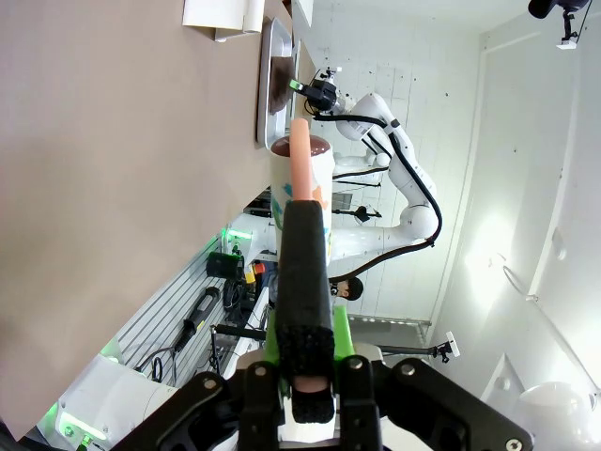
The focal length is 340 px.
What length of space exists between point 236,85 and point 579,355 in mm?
2238

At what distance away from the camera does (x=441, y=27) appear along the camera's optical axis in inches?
129.88

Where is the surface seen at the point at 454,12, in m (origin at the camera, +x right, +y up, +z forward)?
(1.654, 2.597, 2.949)

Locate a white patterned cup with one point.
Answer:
(322, 177)

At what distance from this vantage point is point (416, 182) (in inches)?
38.82

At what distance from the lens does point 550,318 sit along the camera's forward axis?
1.909 m

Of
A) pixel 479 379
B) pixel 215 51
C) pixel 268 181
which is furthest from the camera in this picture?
pixel 479 379

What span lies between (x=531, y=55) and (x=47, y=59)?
11.180 feet

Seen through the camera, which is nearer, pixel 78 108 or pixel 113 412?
pixel 78 108

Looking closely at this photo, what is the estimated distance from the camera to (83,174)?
24.8 cm

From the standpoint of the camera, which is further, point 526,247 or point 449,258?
point 449,258

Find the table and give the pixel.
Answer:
(114, 187)

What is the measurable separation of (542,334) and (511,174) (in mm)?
1535

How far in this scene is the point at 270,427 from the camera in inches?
3.22

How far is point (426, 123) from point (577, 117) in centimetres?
212.7

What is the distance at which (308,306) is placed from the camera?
106 millimetres

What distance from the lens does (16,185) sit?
0.173m

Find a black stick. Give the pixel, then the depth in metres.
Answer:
(306, 272), 0.118 metres

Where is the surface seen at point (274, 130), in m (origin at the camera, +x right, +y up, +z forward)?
(-0.103, 0.359, 1.032)

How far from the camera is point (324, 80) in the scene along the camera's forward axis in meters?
0.951
